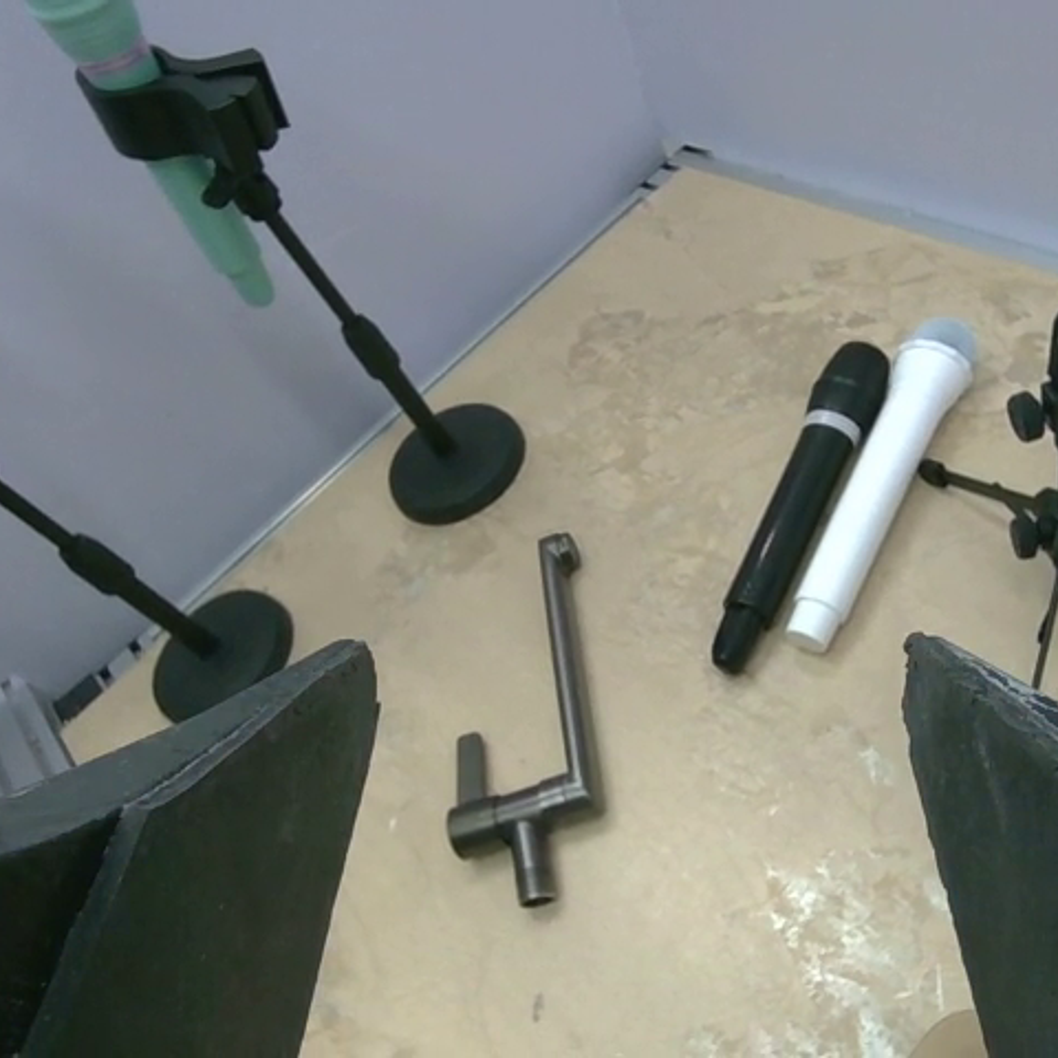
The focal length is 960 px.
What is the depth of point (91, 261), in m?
0.655
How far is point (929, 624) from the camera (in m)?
0.533
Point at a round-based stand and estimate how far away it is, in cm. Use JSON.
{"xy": [199, 682], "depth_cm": 67.2}
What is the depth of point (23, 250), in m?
0.626
